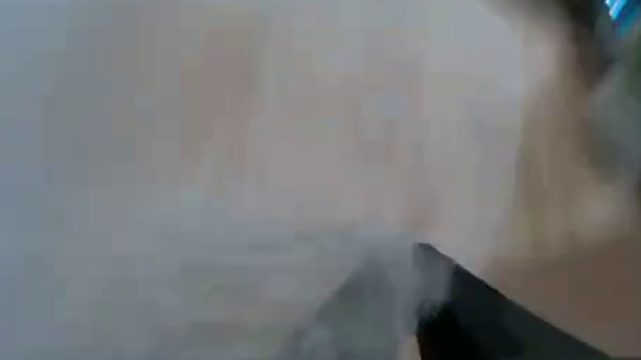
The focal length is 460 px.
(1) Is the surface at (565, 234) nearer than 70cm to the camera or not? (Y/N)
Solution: Y
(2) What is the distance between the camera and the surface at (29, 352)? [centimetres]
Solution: The depth is 12.8cm.
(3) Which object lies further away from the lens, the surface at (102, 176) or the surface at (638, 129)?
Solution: The surface at (638, 129) lies farther out.
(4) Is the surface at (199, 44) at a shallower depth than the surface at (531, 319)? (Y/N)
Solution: N
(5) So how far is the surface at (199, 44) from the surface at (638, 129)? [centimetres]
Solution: approx 37.7cm
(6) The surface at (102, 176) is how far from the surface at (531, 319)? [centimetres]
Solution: Somewhere around 13.6cm.
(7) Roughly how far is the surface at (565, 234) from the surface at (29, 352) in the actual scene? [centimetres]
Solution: It comes to 31.2cm.
